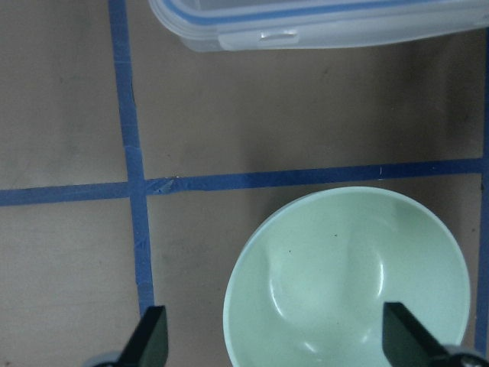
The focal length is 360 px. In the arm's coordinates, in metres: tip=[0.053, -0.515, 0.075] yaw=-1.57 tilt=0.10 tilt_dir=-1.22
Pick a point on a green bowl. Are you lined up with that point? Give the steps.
Green bowl: at (341, 251)
Where the gripper would land: (256, 269)
Offset right in the picture: about 0.058 m
Offset up in the picture: about 0.005 m
Picture right, in the arm's axes = (cos(yaw), sin(yaw)) = (cos(-1.57), sin(-1.57)) = (0.001, -1.000)
Picture up, in the arm's axes = (-sin(yaw), cos(yaw)) = (1.000, 0.001)
Move = offset right * picture right + offset up * picture up = 0.058 * (0.001, -1.000) + 0.005 * (1.000, 0.001) = (0.005, -0.058) m
Target = tip + move = (0.053, -0.515) + (0.005, -0.058) = (0.058, -0.573) m
Length of the move = sqrt(0.005^2 + (-0.058)^2) = 0.058 m
Lined up (within 0.02 m)? 0.058 >= 0.02, so no
